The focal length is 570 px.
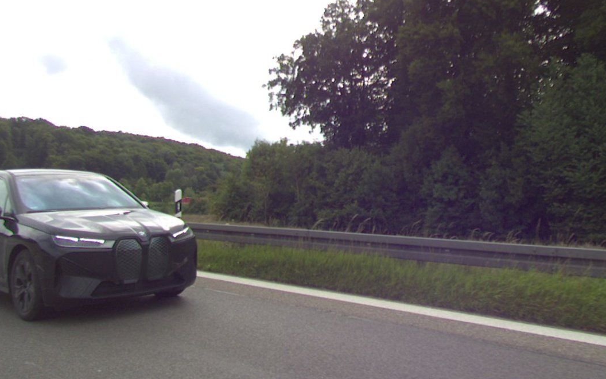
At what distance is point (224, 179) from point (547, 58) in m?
37.1

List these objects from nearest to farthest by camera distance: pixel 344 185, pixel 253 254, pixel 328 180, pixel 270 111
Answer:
pixel 253 254 < pixel 344 185 < pixel 328 180 < pixel 270 111

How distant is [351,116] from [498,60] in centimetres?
2149

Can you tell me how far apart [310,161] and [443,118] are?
1517 cm

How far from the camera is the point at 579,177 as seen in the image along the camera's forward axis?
37381mm

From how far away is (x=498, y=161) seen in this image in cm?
4504

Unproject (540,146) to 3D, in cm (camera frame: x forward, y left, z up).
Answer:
(4340, -1855, 326)

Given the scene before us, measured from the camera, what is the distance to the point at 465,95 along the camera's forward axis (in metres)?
45.8

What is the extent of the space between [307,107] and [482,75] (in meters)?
26.6

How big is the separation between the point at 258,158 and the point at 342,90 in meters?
13.1

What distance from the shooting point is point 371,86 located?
72.3m

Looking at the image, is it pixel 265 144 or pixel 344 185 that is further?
pixel 265 144

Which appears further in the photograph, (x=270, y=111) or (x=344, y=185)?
(x=270, y=111)

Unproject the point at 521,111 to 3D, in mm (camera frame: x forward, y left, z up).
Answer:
(44195, -17363, 5999)

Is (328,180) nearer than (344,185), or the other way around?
(344,185)

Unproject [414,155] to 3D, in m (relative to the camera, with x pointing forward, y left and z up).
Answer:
(50.19, -9.99, 2.93)

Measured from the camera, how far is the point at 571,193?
42.1 m

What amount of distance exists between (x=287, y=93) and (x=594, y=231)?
39.6 m

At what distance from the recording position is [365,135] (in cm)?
6531

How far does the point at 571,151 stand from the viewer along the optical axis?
38.3m

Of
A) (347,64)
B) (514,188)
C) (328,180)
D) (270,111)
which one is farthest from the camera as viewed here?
(270,111)

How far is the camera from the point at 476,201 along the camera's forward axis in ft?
149

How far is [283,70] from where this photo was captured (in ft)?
223
